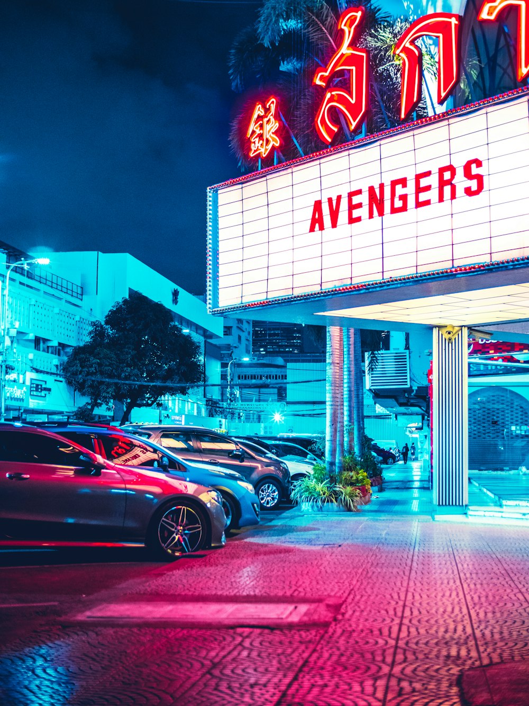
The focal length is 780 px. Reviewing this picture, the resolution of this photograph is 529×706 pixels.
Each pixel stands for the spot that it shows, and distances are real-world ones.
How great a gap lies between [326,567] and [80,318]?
143 ft

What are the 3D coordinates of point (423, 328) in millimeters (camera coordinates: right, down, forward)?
(3664, -559, 17953)

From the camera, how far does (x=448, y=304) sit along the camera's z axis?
48.2ft

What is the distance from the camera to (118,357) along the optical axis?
48969 mm

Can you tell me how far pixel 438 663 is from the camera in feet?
18.1

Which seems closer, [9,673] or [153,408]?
[9,673]

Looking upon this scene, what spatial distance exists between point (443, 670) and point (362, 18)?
515 inches

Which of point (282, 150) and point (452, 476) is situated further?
point (282, 150)

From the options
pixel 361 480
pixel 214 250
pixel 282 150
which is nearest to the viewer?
pixel 214 250

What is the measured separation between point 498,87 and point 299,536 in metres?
12.8

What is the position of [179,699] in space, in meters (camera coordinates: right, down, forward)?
(-0.52, 2.10, 4.73)

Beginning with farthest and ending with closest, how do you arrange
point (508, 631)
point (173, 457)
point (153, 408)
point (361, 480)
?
point (153, 408) > point (361, 480) > point (173, 457) > point (508, 631)

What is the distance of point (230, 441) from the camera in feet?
55.6

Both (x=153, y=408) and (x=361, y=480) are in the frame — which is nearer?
(x=361, y=480)

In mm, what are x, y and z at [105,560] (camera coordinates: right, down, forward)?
(-2128, 2767, 10430)

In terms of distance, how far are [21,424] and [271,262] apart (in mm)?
6184

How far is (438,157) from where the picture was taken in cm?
1213

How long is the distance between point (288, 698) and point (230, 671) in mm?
663

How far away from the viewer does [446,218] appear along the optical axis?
39.6 ft

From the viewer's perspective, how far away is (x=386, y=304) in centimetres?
1477

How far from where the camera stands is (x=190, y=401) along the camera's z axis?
7050 centimetres

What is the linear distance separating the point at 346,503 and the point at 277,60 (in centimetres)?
1529

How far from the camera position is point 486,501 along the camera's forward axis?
724 inches
